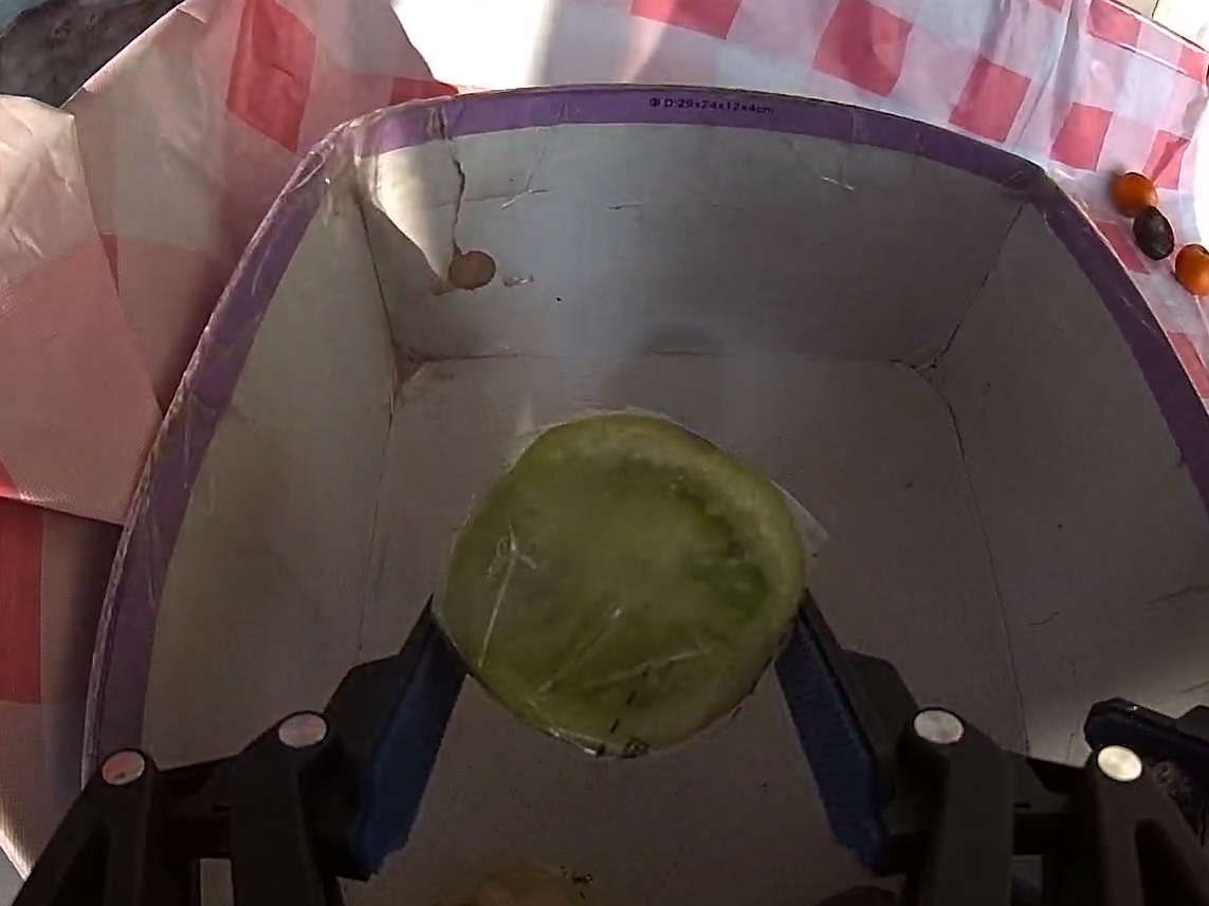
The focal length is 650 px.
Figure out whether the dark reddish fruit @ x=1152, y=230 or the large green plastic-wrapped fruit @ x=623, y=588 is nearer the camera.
the large green plastic-wrapped fruit

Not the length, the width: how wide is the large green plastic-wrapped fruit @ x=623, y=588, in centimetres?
about 5.5 centimetres

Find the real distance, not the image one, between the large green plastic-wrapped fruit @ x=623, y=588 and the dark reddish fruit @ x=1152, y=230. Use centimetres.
about 50.7 centimetres

